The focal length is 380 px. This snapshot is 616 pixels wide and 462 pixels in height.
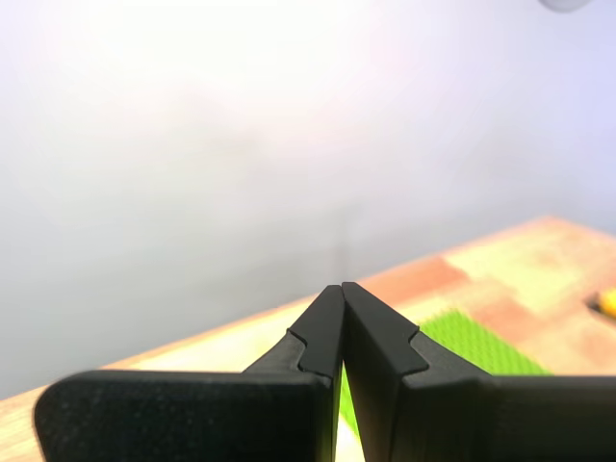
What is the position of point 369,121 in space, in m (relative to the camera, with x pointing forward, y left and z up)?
(1.170, -0.198, 0.335)

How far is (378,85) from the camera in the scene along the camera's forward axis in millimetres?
1136

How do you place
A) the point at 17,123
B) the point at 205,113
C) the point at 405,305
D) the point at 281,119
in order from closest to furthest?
the point at 405,305, the point at 17,123, the point at 205,113, the point at 281,119

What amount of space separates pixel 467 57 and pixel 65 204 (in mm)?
1260

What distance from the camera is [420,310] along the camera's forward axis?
1.915ft

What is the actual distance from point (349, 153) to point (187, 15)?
1.899 ft

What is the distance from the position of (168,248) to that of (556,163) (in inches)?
65.21

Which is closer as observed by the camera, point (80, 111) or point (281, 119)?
point (80, 111)

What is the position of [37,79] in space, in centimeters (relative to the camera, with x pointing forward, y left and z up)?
(76.9, 55.1, 31.0)

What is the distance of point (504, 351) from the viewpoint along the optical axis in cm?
49.2

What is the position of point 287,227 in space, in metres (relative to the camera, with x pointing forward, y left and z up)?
(1.177, 0.056, 0.008)

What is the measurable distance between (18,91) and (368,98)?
86.6 cm

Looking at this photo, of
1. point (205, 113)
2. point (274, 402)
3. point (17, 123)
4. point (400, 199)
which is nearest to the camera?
point (274, 402)

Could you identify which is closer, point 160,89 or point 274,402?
point 274,402

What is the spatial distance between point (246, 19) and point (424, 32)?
0.557 meters

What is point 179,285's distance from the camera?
1.082 meters

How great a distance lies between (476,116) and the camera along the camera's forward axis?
1360 mm

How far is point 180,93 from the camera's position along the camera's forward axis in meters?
0.903

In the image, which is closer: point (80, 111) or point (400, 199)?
point (80, 111)

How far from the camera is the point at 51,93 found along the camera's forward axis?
31.04 inches

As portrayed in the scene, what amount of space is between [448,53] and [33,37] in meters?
1.109

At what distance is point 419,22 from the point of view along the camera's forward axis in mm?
1111

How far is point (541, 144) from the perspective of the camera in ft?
5.168
